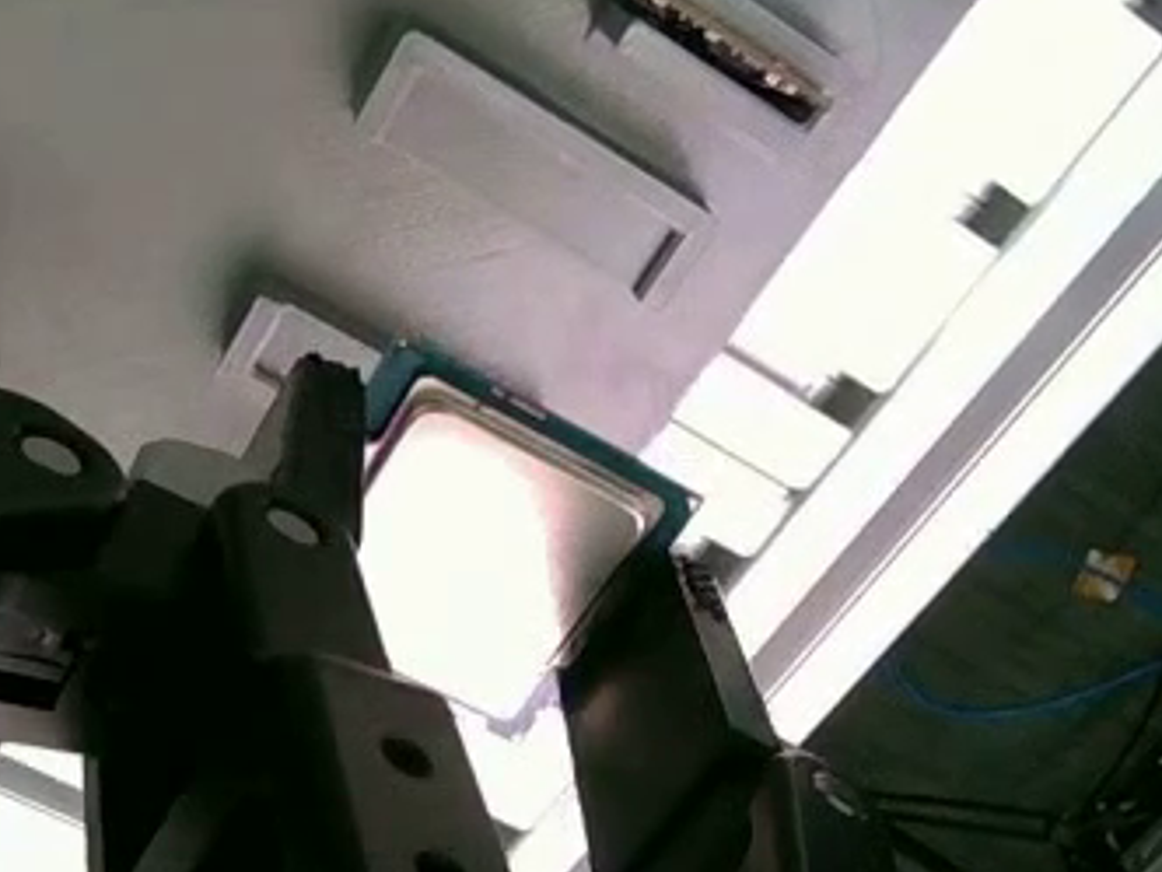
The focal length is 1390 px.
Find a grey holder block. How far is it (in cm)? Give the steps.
Pixel: (442, 110)
Opposite edges: (382, 77), (692, 261)
Size in the image = √((692 - 382)² + (261 - 77)²) = 360 px
Actual size ≈ 5.7 cm
Distance = focal length · actual size / size in the image = 1390 · 5.7 / 360 = 22.0 cm
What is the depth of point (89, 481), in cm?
10.9
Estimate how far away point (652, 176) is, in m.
0.219
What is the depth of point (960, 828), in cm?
134.4
